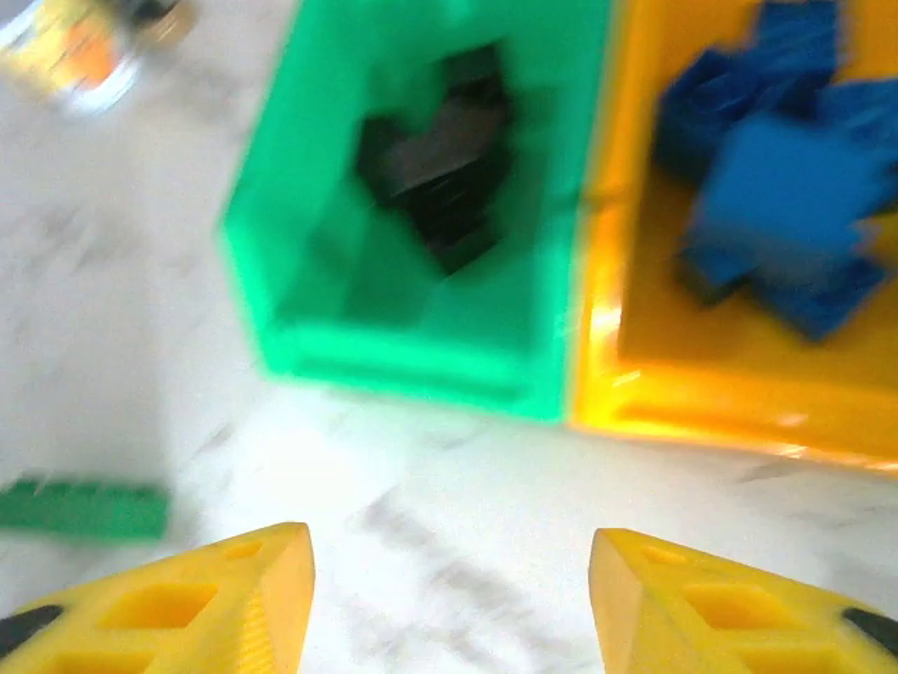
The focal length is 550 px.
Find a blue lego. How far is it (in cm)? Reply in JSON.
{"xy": [790, 186], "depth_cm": 15.5}
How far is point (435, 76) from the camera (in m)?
0.249
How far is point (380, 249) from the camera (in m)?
0.255
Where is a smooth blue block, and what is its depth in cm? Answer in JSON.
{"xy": [815, 315], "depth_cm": 18.6}
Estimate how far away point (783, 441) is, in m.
0.163
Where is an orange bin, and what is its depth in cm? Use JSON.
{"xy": [671, 368], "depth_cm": 16.7}
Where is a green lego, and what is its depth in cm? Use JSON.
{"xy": [98, 511], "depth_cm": 21.9}
